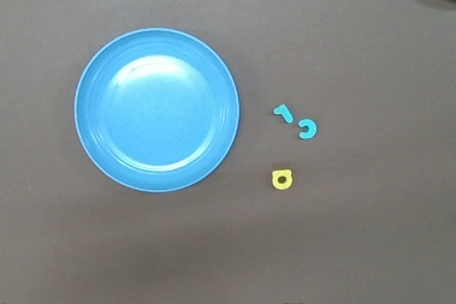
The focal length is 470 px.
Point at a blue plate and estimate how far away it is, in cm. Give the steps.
Pixel: (157, 97)
Endpoints: (75, 110), (238, 110)
Size in pixels = 238 - 75 = 163 px
Physical size ~ 19.6 cm
Depth = focal length * physical size / size in pixels = 470 * 19.6 / 163 = 56.5 cm
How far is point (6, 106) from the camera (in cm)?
58.1
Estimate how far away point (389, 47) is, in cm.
57.1
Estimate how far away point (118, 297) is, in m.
0.612
